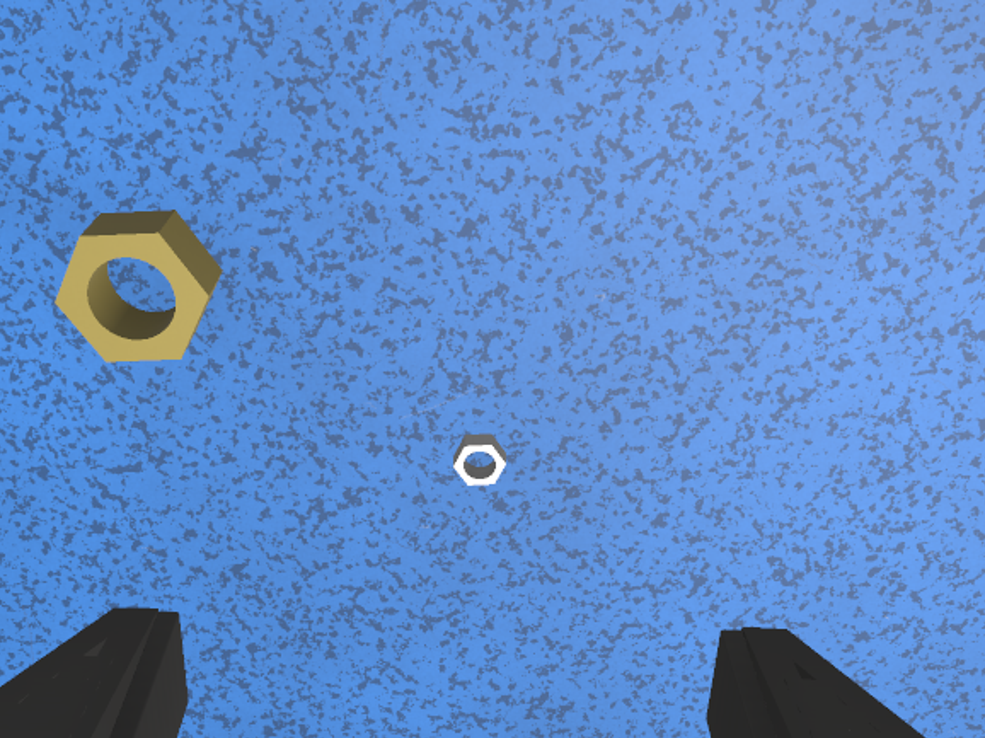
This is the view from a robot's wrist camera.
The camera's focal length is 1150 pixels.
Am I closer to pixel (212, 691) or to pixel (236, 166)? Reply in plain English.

Pixel (236, 166).

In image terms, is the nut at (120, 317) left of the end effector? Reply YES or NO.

YES

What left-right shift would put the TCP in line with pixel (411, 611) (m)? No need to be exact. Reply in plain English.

0.01 meters to the left to line up with pixel (411, 611).

